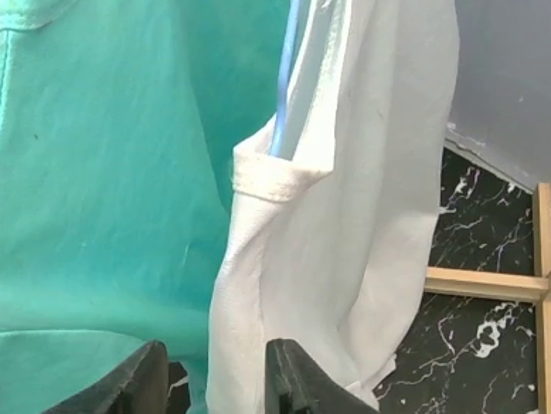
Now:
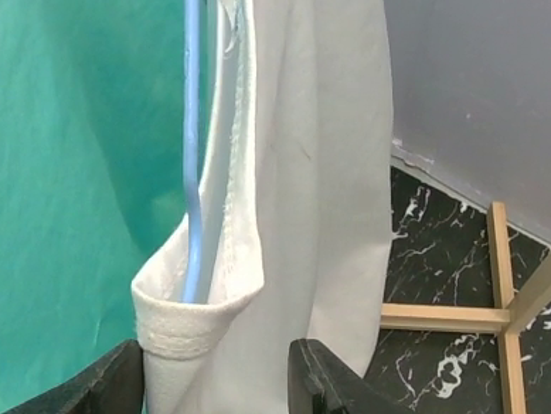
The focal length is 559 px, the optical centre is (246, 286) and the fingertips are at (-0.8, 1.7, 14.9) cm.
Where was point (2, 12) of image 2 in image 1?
out of view
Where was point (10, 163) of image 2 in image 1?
[140, 96]
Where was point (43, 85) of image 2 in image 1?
[164, 39]
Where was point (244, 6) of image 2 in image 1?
out of view
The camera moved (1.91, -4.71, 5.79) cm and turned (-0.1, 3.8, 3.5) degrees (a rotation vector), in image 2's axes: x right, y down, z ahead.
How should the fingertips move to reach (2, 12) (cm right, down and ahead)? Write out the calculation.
In image 1: out of view, so can't triangulate
Estimated depth ~ 23.4 cm
Right of the camera ~ -10.3 cm
Down from the camera ~ -11.6 cm
Offset = (right, down, depth) - fingertips = (-10.3, -11.6, 23.4) - (-0.8, 1.7, 14.9) = (-9.5, -13.3, 8.5) cm
Between the fingers? no
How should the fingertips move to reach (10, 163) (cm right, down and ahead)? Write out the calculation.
In image 1: (140, 96)
Lens distortion: small
Without the rotation = (140, 96) rotated by (0.1, -3.8, -3.5) degrees = (89, 100)
Parallax in x = 89 - 10 = 79 px
Pixels from centre = 89 - 246 = -157 px
Depth = (focal length * move right - pixels from centre * move ahead) / parallax = (559 * 1.91 - (-157) * 5.79) / 79 = (1067.69 - (-909.03)) / 79 = 1976.72 / 79 = 25.0 cm
Right of the camera = (x - centre x) * depth / focal length = (10 - 246) * 25.0 / 559 = -10.6 cm
Down from the camera = (y - centre y) * depth / focal length = (163 - 286) * 25.0 / 559 = -5.5 cm
Offset = (right, down, depth) - fingertips = (-10.6, -5.5, 25.0) - (-0.8, 1.7, 14.9) = (-9.8, -7.2, 10.1) cm
Between the fingers? no
